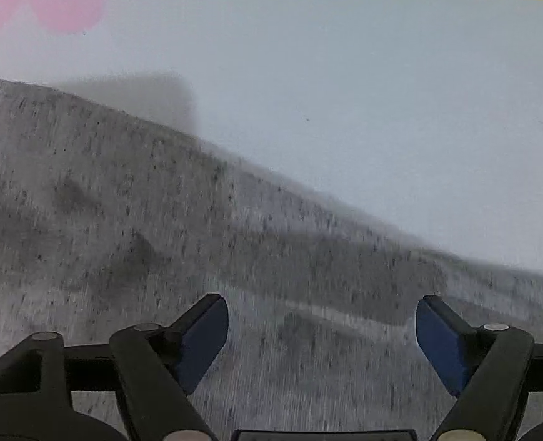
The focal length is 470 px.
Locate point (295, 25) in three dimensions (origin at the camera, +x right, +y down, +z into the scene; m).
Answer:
(0.012, -0.118, 0.264)

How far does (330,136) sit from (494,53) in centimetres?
13.1

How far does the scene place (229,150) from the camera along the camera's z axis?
230 millimetres

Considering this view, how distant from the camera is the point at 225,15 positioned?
0.873ft

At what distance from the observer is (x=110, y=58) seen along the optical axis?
254 millimetres

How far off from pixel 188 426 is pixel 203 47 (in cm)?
23.2

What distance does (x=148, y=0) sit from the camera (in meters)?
0.273

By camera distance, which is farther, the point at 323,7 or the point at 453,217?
the point at 323,7

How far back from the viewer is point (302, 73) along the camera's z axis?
0.817 feet

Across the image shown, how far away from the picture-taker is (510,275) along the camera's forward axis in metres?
0.203

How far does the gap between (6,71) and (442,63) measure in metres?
0.275

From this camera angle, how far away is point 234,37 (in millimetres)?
259

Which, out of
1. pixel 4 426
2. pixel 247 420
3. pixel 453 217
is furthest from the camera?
pixel 453 217

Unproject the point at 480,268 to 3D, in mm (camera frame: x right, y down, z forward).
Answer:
(99, 24, 204)

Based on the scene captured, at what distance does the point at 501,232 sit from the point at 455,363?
5.26 inches

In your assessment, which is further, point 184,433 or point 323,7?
point 323,7

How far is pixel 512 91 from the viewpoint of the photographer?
0.247m

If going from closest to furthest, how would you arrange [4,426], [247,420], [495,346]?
[4,426] < [495,346] < [247,420]

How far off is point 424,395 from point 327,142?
13.1cm

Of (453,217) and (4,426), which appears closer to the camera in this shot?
(4,426)

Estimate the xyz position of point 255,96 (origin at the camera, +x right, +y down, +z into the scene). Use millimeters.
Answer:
(-9, -66, 243)

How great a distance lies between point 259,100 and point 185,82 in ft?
0.143

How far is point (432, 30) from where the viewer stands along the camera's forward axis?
26.4cm
